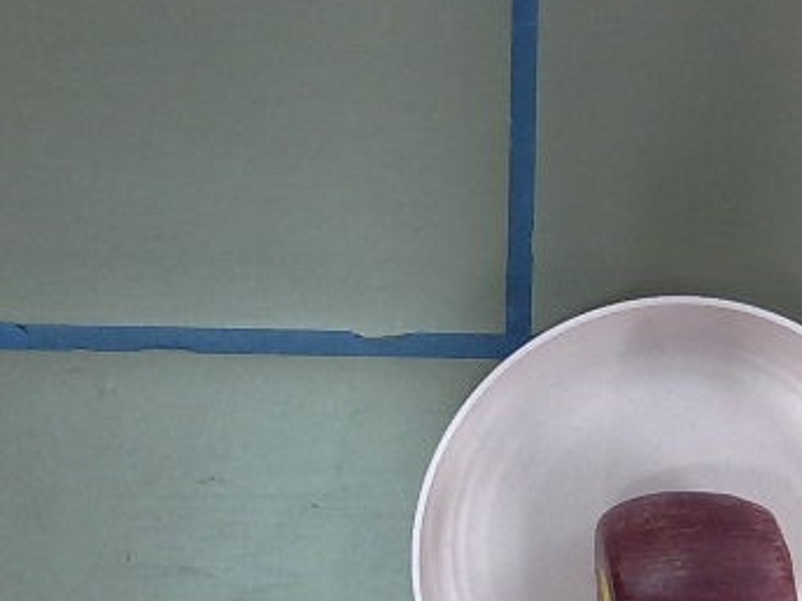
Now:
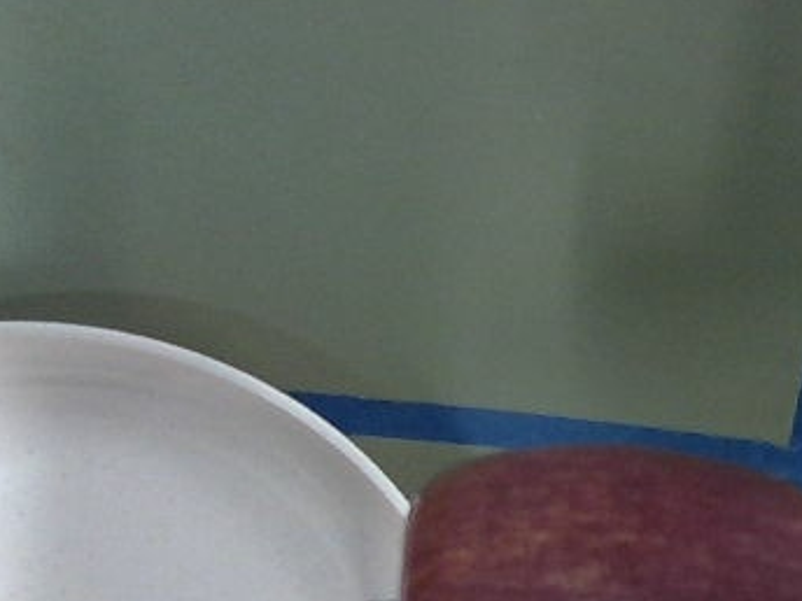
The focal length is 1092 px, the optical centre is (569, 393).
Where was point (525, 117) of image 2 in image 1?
out of view
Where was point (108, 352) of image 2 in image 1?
[699, 313]
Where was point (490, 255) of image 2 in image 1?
out of view
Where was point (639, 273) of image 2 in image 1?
out of view
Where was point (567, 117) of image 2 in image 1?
out of view
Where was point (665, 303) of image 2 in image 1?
out of view
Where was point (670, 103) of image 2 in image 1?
out of view
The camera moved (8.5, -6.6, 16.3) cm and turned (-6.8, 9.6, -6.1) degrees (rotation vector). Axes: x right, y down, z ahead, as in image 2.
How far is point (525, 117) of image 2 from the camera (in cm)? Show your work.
Match in image 1: out of view, so can't triangulate
Estimated depth ≈ 26.2 cm
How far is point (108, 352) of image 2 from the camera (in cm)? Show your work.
Match in image 1: (699, 313)
Lens distortion: small
With the camera's turn undone = (699, 313) rotated by (6.8, -9.6, 6.1) degrees = (531, 187)
Parallax in x = 531 − 108 = 423 px
Pixels from centre = 531 − 569 = -38 px
Depth = (focal length × move right − pixels from centre × move ahead) / parallax = (1092 × 8.5 − (-38) × 16.3) / 423 = (9282 − (-619.4)) / 423 = 9901.4 / 423 = 23.4 cm
